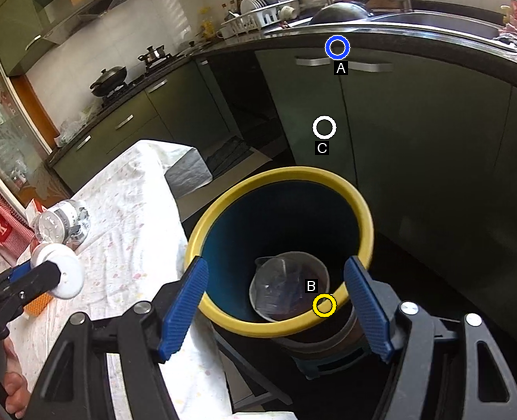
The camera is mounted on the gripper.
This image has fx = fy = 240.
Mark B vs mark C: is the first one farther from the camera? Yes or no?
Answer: no
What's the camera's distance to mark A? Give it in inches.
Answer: 16.9 inches
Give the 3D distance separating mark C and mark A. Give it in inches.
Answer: 12.0 inches
